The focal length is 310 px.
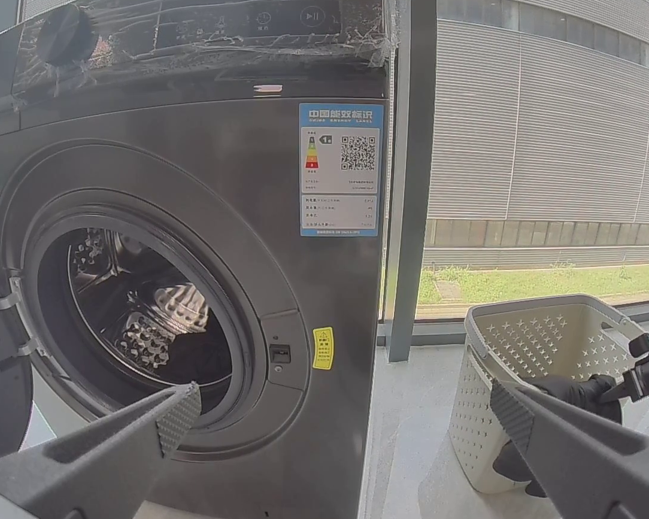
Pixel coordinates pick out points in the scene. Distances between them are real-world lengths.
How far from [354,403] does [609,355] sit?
2.143 feet

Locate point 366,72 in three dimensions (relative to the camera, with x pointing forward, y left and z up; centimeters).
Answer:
(21.2, -3.2, 14.3)

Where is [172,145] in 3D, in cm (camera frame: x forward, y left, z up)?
(24.1, 13.1, 9.5)

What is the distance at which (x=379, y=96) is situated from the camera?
22.1 centimetres

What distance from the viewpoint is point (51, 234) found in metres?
0.288

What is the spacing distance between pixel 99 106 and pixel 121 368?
40.8cm

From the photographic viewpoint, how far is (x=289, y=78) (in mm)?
215

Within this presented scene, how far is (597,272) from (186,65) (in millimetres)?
1454

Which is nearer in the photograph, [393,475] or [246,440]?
[246,440]

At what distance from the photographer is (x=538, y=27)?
0.651 metres

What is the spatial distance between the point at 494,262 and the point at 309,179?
0.948 m

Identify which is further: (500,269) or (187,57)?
(500,269)

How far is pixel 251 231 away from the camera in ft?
0.889

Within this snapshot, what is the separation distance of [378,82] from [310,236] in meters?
0.139

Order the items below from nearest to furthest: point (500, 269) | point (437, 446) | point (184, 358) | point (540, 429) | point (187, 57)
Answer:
point (540, 429) → point (187, 57) → point (184, 358) → point (437, 446) → point (500, 269)

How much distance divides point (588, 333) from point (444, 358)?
0.466 m

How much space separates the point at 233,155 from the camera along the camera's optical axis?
24.3 centimetres

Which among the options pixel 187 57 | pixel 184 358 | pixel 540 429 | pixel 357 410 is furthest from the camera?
pixel 184 358

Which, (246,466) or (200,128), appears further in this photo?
(246,466)

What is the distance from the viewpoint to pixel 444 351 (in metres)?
1.008

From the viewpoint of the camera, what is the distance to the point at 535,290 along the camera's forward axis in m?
1.027

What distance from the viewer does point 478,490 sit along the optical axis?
0.541 m

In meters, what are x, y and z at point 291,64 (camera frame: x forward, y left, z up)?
(0.208, 0.027, 0.147)
